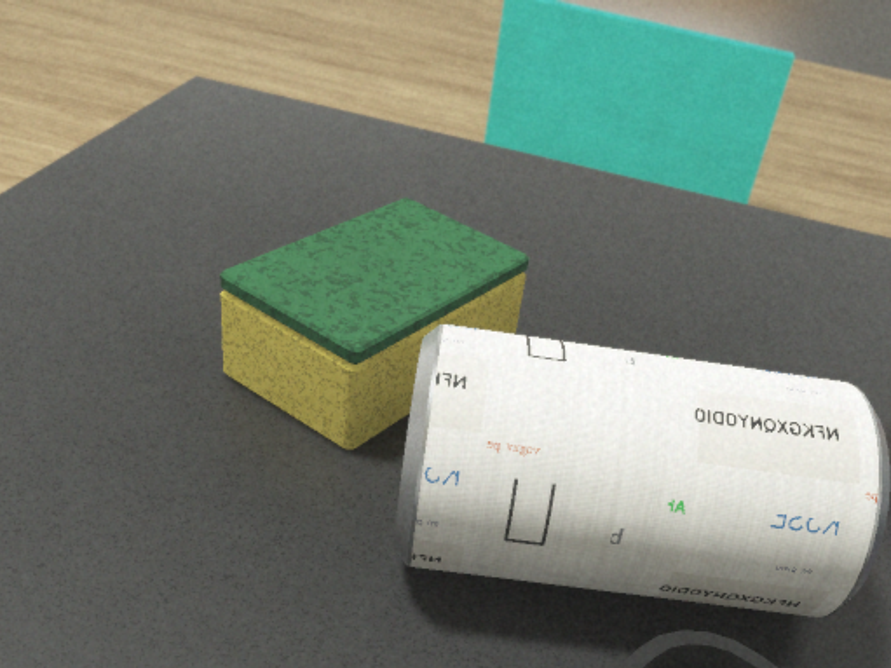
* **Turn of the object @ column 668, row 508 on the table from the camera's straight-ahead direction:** 89°
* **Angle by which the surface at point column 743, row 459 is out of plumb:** 52°
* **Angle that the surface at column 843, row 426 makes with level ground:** 16°
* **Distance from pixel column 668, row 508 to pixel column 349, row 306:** 0.124 metres
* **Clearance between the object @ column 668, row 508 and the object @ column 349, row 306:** 0.016 metres
